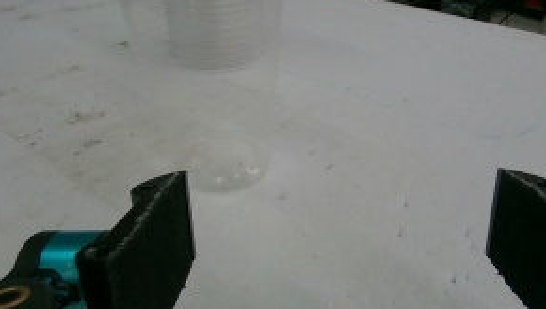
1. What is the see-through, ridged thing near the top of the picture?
It looks like clear plastic cups, possibly stacked together.
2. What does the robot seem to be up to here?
Handling clear plastic cups
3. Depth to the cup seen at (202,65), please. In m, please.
0.295 m
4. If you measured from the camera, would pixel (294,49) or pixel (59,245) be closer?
pixel (59,245)
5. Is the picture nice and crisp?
No, it is rather soft and grainy, with dull lighting.
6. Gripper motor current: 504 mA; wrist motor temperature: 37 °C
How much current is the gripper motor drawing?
The gripper motor is drawing 504 mA.
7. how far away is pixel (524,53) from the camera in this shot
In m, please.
0.320 m
